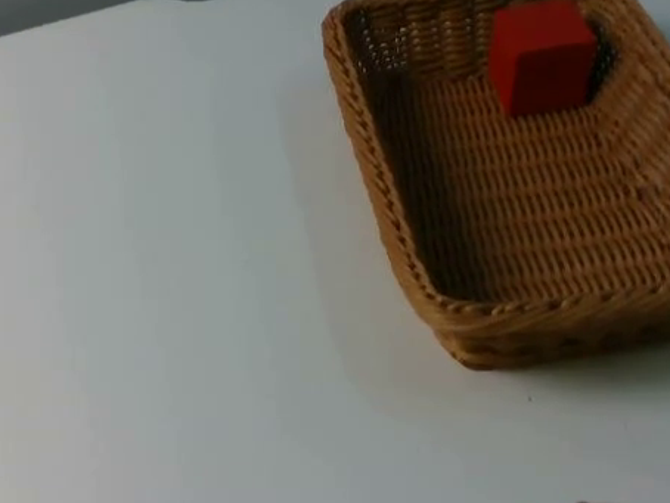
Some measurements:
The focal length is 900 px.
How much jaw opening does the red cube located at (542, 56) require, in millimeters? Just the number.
65
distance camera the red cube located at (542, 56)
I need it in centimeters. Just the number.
55.7
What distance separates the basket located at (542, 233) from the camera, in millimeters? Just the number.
529
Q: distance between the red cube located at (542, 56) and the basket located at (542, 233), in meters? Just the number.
0.114
